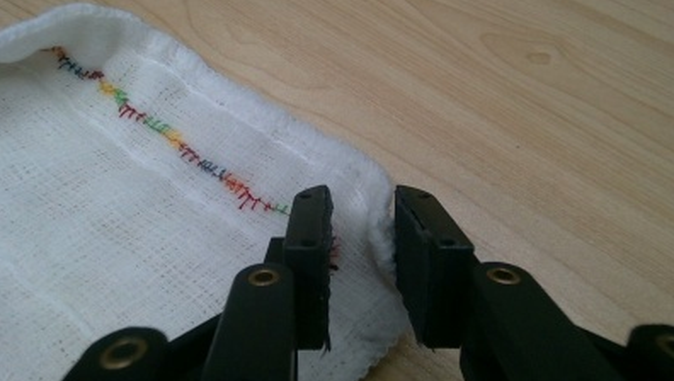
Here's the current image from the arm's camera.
Relative to the camera, the spot at (584, 70) is deeper than the cloth @ (96, 208) by five centimetres.
Relative to the camera, the spot at (565, 19) is deeper than the spot at (111, 148) by five centimetres.
Relative to the camera, the spot at (271, 216) is deeper than the spot at (434, 342) by two centimetres.
In this image, the depth of the spot at (608, 106) is roughly fourteen centimetres.
Taking depth into account, the cloth @ (96, 208) and the spot at (271, 216) are four centimetres apart.
The distance separating the spot at (434, 342) and the spot at (608, 106) is roughly twelve centimetres.
The spot at (322, 11) is at a depth of fifteen centimetres.
